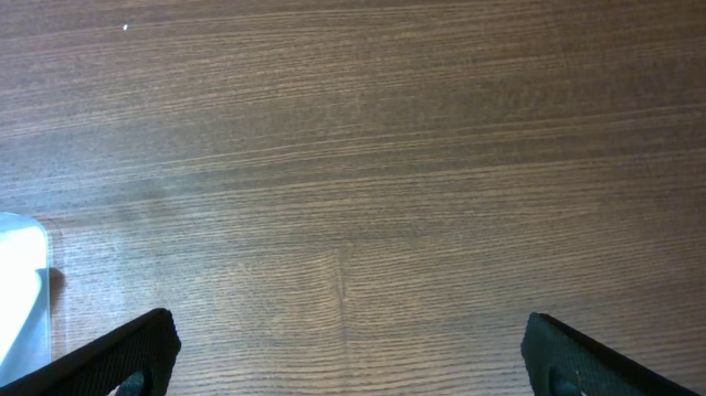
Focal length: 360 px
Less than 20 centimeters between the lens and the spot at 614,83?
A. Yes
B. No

B

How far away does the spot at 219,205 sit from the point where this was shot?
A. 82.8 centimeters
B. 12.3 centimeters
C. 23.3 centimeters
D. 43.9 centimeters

C

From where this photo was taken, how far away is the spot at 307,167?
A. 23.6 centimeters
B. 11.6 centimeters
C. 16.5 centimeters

A

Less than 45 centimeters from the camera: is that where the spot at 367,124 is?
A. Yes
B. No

A

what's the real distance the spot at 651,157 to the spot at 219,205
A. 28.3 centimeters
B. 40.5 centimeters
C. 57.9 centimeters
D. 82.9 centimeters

A

